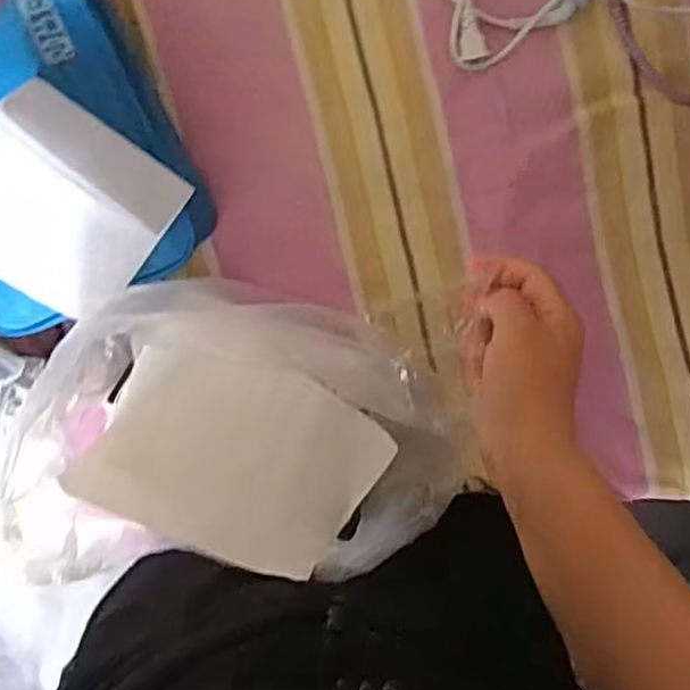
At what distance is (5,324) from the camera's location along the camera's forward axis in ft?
2.041

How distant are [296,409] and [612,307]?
0.317 metres

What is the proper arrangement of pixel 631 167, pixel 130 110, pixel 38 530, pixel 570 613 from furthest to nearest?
1. pixel 631 167
2. pixel 130 110
3. pixel 38 530
4. pixel 570 613

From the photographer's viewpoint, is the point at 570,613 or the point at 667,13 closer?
the point at 570,613

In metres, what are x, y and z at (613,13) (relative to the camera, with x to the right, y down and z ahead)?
(0.249, -0.309, 0.598)

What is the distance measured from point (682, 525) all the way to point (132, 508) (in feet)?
3.283

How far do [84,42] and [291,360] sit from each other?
1.006ft

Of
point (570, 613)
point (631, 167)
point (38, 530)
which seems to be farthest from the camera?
point (631, 167)

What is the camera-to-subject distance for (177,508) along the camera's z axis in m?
0.652

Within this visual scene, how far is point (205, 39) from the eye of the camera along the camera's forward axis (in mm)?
633

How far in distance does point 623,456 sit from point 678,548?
0.665 meters

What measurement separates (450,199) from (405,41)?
0.506ft

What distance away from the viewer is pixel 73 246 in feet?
1.911

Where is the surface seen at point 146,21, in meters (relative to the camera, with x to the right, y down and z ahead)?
(-0.185, -0.304, 0.628)

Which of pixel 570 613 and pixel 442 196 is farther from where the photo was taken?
pixel 442 196

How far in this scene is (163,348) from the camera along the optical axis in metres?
0.601

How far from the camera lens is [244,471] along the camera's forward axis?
0.638 meters

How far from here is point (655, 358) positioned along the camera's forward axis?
0.677 meters

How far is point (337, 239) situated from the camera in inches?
26.80

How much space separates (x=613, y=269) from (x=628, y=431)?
16.2 cm

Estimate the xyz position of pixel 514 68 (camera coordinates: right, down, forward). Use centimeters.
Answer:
(15.7, -25.6, 60.8)

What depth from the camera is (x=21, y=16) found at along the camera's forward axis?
1.728ft

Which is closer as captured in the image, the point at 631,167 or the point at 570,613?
the point at 570,613
